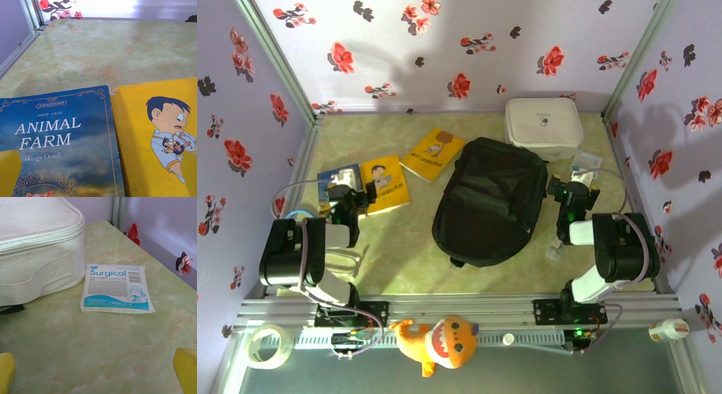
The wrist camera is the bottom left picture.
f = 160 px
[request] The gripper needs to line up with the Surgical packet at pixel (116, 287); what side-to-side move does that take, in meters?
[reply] right by 0.036
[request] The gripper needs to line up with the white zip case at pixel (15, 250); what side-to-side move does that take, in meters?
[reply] left by 0.084
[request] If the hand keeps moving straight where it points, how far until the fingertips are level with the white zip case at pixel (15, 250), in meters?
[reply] 0.110
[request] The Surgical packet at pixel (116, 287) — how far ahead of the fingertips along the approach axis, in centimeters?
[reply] 14.9
